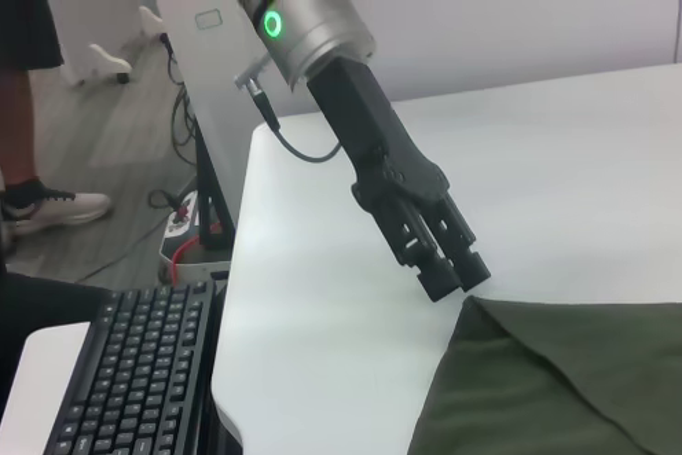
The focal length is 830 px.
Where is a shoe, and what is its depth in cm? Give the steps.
Location: (59, 209)
Edges: (53, 190), (60, 225)
Apparent size = √((60 - 53)² + (225 - 190)²) = 36 px
Physical size ≈ 9.2 cm
Distance from the camera = focal length × physical size / apparent size = 830 × 9.2 / 36 = 212.1 cm
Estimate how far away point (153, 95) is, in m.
2.758
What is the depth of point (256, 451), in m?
0.441
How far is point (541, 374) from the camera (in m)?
0.448
